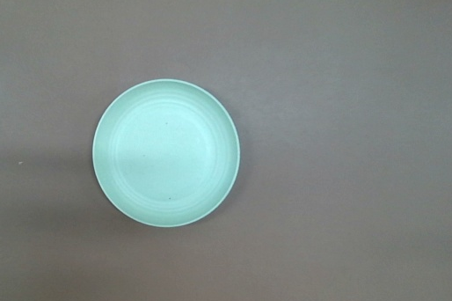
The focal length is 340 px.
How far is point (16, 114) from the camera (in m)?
0.538
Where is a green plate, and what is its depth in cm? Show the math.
Pixel: (165, 152)
Edges: (92, 153), (240, 153)
Span in pixels = 240 − 92 = 148 px
Physical span ≈ 22.7 cm
Depth = focal length × physical span ÷ span in pixels = 340 × 22.7 ÷ 148 = 52.1 cm
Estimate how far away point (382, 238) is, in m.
0.560
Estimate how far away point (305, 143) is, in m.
0.535
